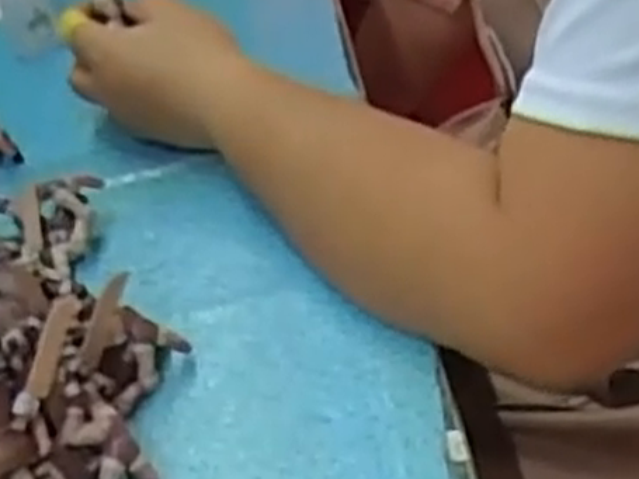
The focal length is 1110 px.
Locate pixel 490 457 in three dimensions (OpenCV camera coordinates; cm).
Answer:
(10.3, 13.1, 65.5)

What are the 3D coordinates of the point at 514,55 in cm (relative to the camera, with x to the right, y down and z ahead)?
(10.2, -9.6, 57.9)

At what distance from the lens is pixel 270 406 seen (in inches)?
18.70

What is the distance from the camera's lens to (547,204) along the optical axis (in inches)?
16.86

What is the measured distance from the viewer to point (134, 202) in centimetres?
59.9

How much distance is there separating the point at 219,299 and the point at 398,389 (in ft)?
0.346

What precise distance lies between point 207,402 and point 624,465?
0.879ft

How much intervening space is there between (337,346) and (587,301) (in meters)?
0.117

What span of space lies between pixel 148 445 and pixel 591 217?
207 mm

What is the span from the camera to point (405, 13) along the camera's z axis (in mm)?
1317

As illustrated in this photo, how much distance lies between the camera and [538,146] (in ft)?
1.407

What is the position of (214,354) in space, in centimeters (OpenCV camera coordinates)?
(-4.7, 5.3, 50.4)

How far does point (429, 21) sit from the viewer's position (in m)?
1.322

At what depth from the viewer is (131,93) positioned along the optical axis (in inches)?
23.53

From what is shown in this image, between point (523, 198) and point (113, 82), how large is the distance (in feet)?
0.852

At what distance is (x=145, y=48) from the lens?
58.0 centimetres

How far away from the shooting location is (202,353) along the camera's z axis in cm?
50.6
